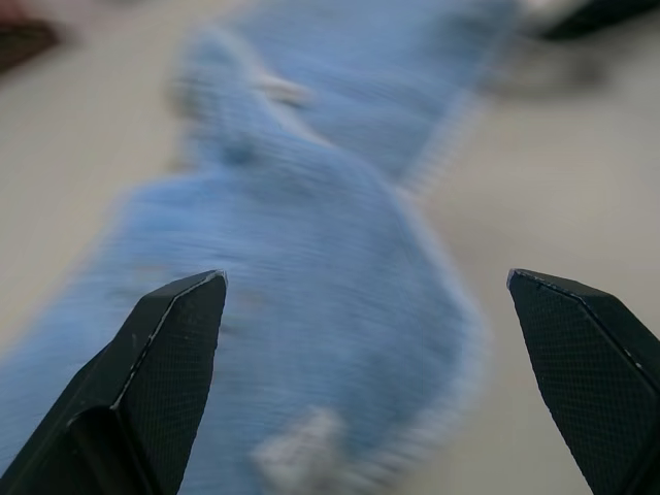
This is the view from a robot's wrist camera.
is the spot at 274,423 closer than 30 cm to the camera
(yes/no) yes
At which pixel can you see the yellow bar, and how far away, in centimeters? There isn't a yellow bar in this view.
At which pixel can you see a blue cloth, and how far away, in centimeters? 310,298, 15.0 cm
